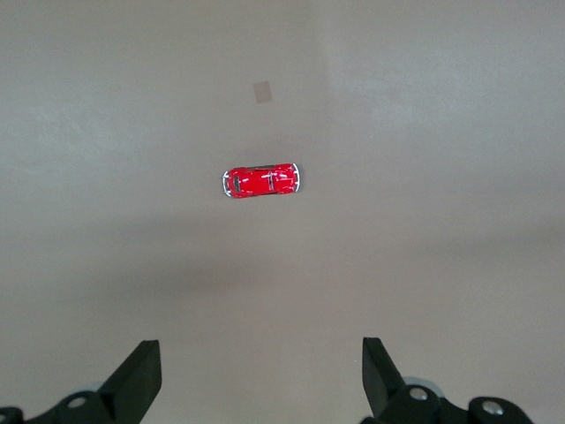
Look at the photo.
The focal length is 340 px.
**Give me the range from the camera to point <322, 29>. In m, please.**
0.498 metres

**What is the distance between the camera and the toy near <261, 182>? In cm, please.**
52.0 centimetres

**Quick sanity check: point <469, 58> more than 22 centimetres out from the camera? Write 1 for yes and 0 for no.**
1

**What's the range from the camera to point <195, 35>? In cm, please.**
50.2 centimetres

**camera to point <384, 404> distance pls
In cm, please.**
11.6 centimetres

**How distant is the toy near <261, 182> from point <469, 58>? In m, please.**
0.358 metres

